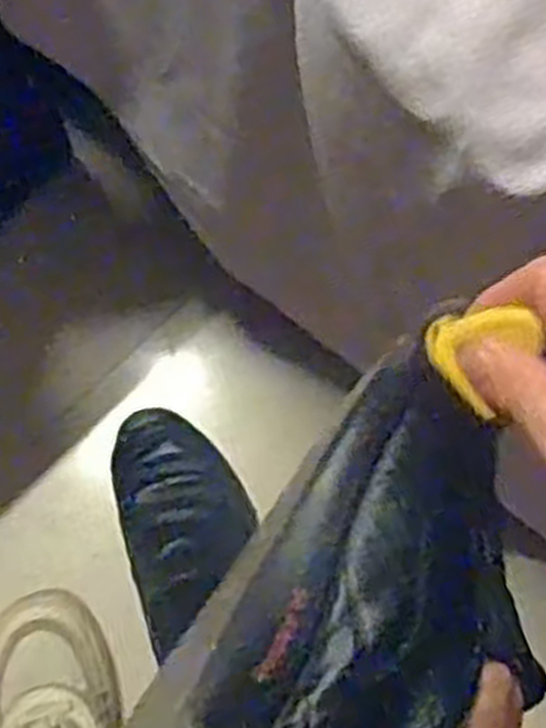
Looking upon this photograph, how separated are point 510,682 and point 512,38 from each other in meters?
0.274

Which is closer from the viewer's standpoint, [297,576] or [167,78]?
[297,576]

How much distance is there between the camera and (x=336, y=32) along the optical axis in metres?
0.468

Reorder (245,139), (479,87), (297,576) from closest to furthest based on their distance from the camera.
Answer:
(297,576)
(479,87)
(245,139)

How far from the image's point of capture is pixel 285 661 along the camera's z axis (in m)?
0.300

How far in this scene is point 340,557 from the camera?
318 mm

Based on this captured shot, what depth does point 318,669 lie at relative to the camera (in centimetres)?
30.2

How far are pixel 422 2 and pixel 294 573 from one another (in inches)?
10.84

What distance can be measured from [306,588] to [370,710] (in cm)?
3.8

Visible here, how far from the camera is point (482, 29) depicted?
440mm

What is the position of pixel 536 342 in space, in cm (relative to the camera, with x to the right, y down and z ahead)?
(8.8, -0.8, 33.3)

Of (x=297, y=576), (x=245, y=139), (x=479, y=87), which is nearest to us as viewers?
(x=297, y=576)

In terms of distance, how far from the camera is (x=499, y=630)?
0.330 metres

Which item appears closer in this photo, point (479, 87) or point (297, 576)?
point (297, 576)

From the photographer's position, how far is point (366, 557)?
321 mm

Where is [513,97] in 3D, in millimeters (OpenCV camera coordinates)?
(109, -121, 438)

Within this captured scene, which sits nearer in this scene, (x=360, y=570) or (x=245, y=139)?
(x=360, y=570)

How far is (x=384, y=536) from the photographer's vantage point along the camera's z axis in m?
0.325

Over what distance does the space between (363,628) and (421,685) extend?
0.90 inches

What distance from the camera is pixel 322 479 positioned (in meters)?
0.329

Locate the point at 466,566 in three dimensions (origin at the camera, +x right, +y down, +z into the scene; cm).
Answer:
(6.2, 6.4, 33.1)

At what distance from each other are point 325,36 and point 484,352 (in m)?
0.211
